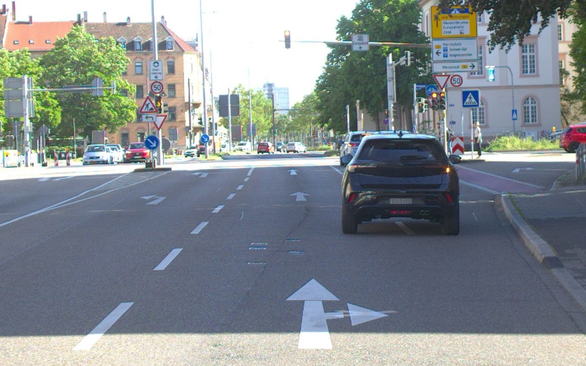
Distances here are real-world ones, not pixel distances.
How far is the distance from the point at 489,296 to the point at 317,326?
281cm

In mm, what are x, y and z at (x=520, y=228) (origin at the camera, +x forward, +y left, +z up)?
(23365, -3647, -724)

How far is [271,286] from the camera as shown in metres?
14.7

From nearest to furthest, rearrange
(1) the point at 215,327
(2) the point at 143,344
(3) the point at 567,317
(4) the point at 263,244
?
(2) the point at 143,344
(1) the point at 215,327
(3) the point at 567,317
(4) the point at 263,244

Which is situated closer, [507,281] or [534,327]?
[534,327]

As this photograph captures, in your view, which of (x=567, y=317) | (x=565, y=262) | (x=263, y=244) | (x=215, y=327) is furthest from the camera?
(x=263, y=244)

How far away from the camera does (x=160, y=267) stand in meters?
16.7

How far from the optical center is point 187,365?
32.0 feet

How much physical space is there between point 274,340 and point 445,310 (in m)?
2.34

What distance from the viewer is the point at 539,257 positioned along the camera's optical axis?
59.8ft

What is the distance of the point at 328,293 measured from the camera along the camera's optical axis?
14.2m

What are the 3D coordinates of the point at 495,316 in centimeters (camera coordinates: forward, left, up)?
(1245, -173, -113)

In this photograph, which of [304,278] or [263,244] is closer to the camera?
[304,278]

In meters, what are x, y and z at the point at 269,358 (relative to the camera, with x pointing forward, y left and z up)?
(10.03, 0.16, -1.20)

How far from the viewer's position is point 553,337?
36.8 ft

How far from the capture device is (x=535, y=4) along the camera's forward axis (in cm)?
2975

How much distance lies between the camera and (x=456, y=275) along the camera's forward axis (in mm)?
15759

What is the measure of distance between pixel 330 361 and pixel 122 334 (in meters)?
2.09

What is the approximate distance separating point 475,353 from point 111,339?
2.73 metres

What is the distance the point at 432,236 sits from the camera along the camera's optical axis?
21.5 m

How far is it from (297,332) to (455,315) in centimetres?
169

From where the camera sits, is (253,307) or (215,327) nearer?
(215,327)

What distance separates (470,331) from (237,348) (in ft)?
6.70
